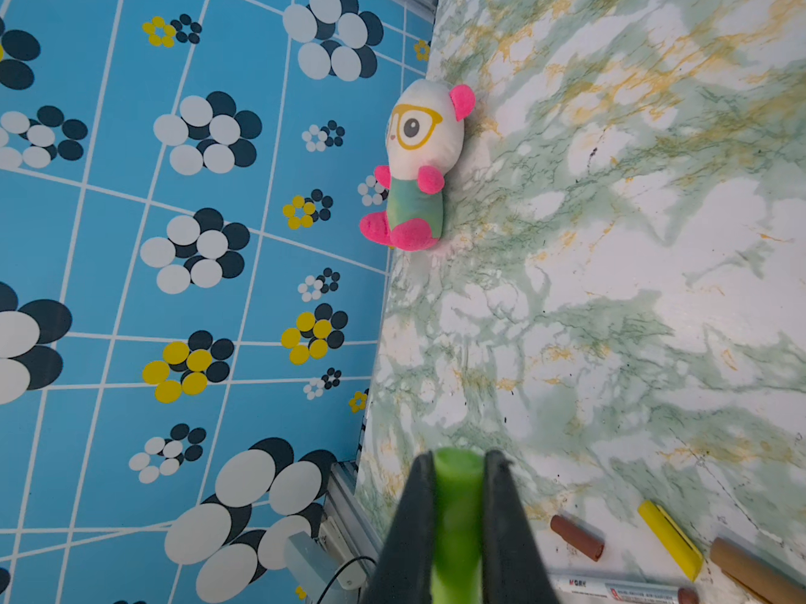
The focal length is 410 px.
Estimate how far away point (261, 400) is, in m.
0.588
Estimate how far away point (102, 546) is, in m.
0.497
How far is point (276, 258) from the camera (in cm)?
58.2
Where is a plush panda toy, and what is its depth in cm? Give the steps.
Location: (424, 134)
Edges: (396, 247), (438, 82)
Span in the image = sqrt((438 - 396)^2 + (247 - 82)^2) = 170 px
True span ≈ 18.5 cm
Depth = focal length * true span / span in the image = 410 * 18.5 / 170 = 44.6 cm
